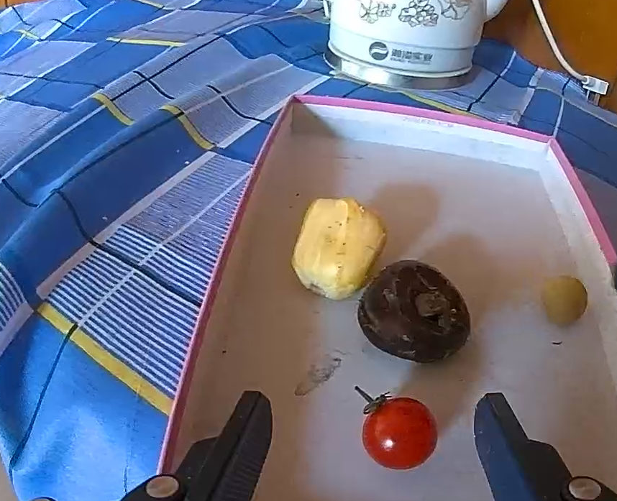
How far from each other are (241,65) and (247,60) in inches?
1.04

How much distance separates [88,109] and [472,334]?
1.055 ft

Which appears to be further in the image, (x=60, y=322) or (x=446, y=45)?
(x=446, y=45)

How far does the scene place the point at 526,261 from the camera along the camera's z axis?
221 millimetres

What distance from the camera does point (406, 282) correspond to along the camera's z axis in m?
0.17

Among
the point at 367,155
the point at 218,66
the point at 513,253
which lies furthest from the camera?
the point at 218,66

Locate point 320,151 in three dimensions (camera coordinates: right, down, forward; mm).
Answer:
(7, -66, 289)

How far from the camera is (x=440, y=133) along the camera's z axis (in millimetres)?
286

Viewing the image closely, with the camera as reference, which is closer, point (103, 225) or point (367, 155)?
point (103, 225)

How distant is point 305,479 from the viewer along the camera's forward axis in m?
0.14

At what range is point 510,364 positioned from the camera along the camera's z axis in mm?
175

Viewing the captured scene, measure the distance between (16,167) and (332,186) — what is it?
0.23m

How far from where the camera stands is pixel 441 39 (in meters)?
0.35

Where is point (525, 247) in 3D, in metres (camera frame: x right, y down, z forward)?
(0.122, -0.003, 0.229)

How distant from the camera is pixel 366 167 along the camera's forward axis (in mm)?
277

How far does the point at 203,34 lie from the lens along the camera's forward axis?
48.7 cm

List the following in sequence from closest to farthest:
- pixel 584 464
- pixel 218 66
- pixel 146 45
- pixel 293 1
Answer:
pixel 584 464, pixel 218 66, pixel 146 45, pixel 293 1

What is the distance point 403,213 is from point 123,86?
0.869 feet

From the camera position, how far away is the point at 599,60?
424 mm

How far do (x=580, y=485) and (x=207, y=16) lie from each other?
25.34 inches

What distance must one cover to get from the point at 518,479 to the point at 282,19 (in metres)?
0.53

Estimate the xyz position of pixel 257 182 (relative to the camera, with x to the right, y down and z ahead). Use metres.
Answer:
(-0.026, -0.035, 0.225)

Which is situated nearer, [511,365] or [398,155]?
[511,365]
